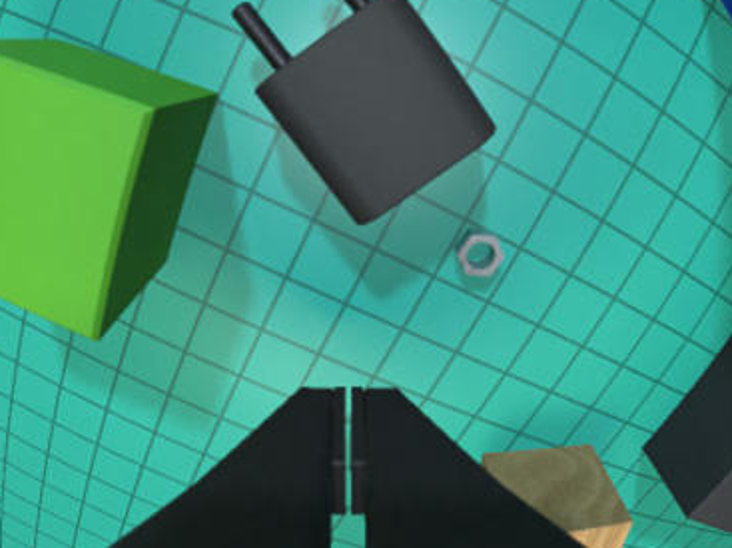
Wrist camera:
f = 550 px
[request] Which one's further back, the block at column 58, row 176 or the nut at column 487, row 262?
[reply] The nut.
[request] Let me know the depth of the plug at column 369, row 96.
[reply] 9.1 centimeters.
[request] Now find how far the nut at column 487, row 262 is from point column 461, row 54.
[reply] 4.7 centimeters.
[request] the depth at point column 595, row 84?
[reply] 11.1 centimeters.
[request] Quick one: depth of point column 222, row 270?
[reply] 12.6 centimeters.
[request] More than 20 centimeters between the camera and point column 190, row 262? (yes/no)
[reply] No.
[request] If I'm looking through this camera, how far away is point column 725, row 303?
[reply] 13.4 centimeters.
